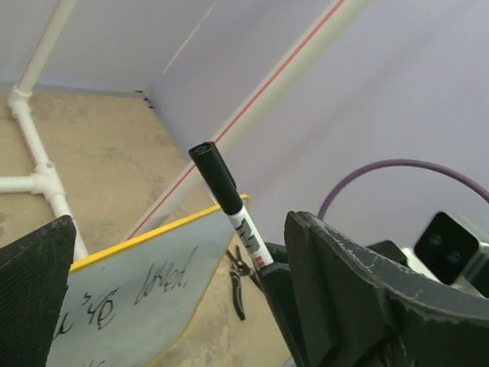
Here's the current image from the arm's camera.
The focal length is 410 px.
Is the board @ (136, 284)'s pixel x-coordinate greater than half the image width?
No
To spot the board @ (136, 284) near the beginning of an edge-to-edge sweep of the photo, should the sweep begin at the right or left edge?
Left
